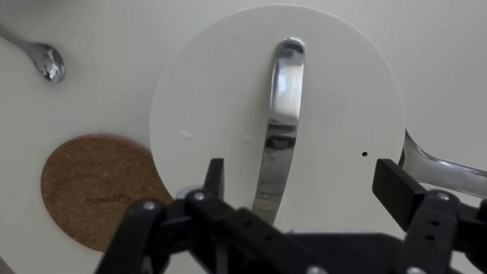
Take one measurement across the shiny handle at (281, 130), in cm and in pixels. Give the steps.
True size ≈ 1.9 cm
Edges: (266, 128), (296, 132)
Apparent size = √((296 - 266)² + (132 - 128)²) = 30 px
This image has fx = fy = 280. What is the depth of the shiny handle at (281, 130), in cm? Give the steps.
Depth = focal length · true size / apparent size = 280 · 1.9 / 30 = 17.7 cm
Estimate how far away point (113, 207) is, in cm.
38.3
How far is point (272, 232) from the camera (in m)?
0.09
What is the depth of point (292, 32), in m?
0.19
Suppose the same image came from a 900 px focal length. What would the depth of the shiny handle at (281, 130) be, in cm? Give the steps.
Depth = focal length · true size / apparent size = 900 · 1.9 / 30 = 57.0 cm
